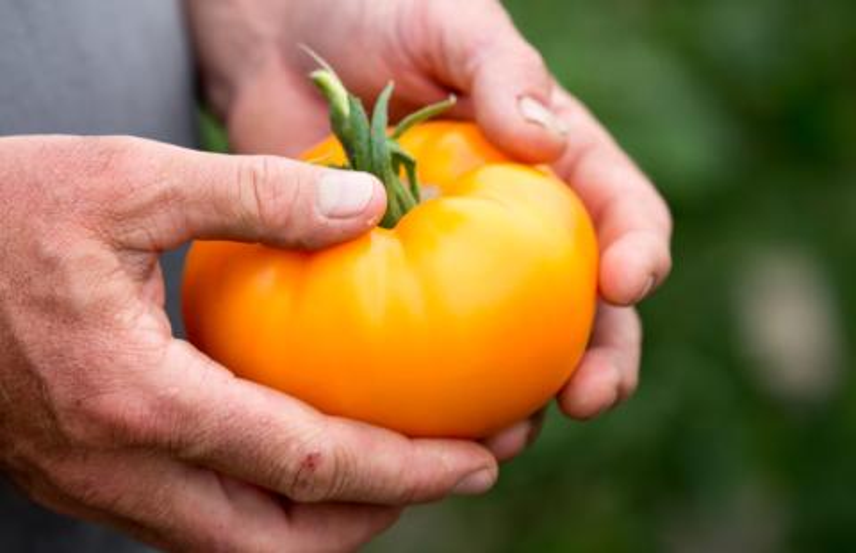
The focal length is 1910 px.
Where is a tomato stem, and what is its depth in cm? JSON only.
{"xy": [375, 140], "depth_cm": 48.7}
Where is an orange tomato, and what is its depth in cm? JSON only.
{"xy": [416, 300], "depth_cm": 47.2}
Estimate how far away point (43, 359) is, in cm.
47.4
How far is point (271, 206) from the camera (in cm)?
46.8
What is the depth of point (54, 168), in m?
0.471
